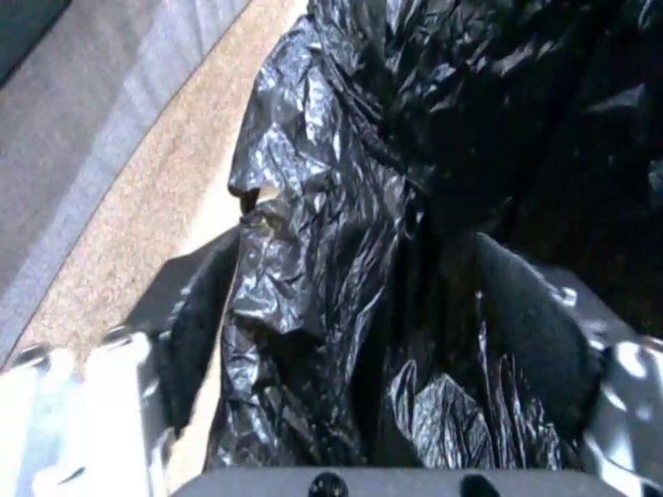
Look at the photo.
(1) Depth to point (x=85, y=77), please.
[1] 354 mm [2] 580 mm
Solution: [1]
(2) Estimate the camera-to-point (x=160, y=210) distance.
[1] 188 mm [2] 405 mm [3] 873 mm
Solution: [2]
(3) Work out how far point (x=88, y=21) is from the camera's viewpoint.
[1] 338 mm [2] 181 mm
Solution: [1]
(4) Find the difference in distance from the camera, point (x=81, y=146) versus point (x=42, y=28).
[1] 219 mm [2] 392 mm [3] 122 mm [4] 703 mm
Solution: [3]
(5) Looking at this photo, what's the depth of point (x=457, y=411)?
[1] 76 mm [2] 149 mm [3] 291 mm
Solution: [3]
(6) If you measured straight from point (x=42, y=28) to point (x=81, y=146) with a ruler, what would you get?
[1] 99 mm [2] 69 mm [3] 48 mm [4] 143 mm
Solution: [4]
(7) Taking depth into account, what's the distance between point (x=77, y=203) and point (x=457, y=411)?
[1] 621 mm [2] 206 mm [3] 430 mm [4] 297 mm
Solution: [3]
